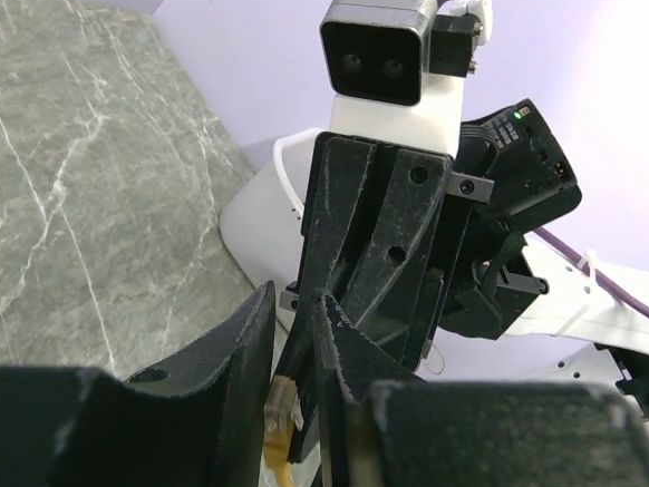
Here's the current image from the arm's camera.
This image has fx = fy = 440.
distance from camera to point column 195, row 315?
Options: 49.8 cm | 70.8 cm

49.8 cm

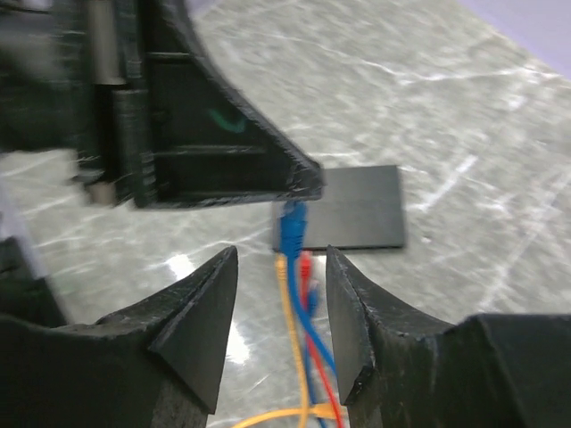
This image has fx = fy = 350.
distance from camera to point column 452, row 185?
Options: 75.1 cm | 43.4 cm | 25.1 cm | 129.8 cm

43.4 cm

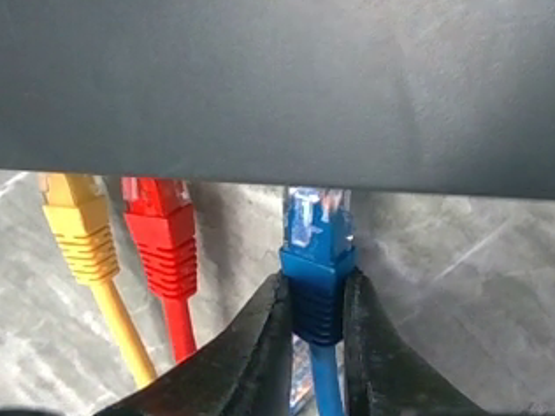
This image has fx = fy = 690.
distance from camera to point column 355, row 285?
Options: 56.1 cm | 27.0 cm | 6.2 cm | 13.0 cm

13.0 cm

